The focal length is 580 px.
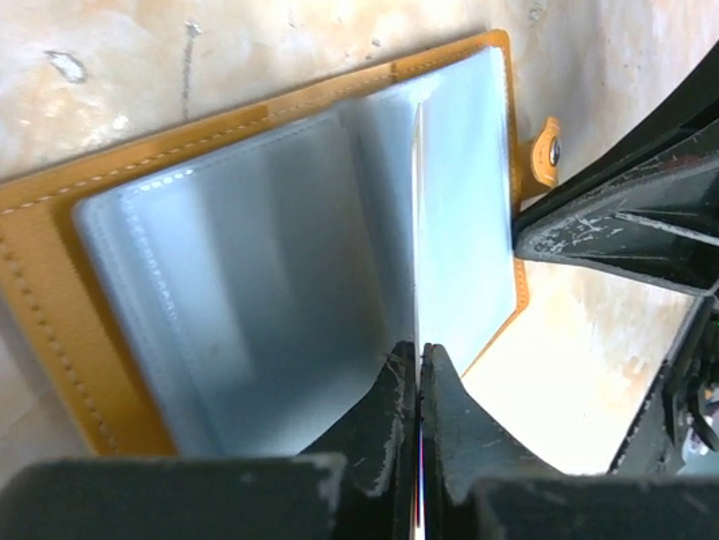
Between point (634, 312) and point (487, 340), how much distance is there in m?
0.18

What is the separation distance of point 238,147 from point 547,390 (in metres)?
0.20

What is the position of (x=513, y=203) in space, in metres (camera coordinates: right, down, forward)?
(0.056, -0.024, 0.206)

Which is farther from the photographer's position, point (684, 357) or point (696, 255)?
point (684, 357)

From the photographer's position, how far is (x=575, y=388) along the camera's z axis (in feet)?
0.94

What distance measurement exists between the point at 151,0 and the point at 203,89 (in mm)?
18

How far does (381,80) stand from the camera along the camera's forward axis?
0.16 meters

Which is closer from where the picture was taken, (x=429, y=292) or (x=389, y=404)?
(x=389, y=404)

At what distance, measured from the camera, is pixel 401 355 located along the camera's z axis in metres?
0.13

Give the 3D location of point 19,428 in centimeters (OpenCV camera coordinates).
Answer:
(-5.7, 2.7, 10.3)

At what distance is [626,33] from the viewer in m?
0.28

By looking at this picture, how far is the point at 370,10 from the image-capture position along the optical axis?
0.15m

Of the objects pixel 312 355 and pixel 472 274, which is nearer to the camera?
pixel 312 355

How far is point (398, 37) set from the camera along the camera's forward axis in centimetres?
16.0

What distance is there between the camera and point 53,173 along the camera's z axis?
101mm

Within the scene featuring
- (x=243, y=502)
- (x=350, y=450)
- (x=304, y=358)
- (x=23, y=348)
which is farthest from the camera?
(x=304, y=358)

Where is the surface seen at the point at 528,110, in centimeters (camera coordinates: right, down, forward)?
(6.4, -6.0, 21.6)

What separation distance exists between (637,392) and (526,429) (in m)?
0.16

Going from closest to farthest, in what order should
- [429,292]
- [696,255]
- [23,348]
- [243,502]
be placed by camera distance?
1. [243,502]
2. [23,348]
3. [429,292]
4. [696,255]

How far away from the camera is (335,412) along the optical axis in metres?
0.15

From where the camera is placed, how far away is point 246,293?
0.12 m

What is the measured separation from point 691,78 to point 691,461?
42.8 cm
